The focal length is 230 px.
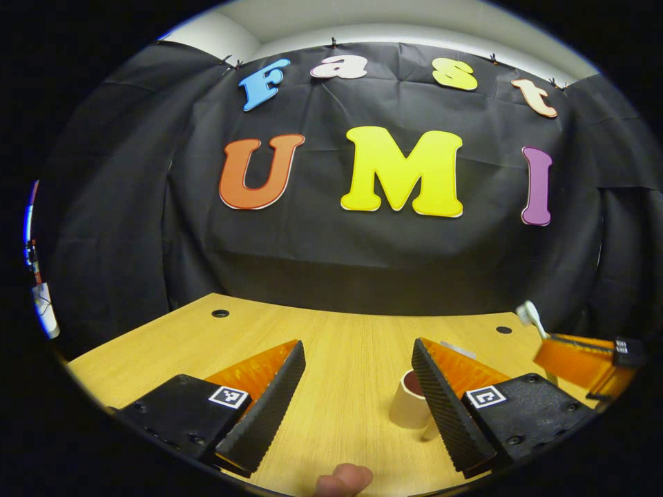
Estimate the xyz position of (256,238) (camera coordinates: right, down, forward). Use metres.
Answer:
(-0.232, -0.035, 0.653)

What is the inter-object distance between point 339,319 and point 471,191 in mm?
581

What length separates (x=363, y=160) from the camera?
1.939ft

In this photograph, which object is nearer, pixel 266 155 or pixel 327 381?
pixel 327 381

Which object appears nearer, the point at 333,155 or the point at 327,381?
the point at 327,381

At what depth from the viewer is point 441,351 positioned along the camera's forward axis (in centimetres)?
11.2

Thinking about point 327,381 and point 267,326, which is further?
point 267,326

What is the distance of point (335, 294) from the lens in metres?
0.644

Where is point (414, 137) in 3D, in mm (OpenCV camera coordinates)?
(237, -391, 559)

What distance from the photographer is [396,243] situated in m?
0.593

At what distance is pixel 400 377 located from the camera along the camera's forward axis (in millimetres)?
318

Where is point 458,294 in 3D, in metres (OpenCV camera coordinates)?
(0.388, 0.162, 0.584)

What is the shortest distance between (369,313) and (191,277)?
0.648 meters

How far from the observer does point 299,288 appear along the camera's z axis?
25.71 inches

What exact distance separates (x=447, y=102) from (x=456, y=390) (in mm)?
864

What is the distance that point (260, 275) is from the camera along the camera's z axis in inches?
26.04

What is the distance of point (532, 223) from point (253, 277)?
0.919 m

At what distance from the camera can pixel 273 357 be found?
118 millimetres

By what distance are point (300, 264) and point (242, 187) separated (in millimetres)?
344

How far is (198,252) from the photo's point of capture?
682mm

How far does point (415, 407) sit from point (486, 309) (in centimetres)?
57.5
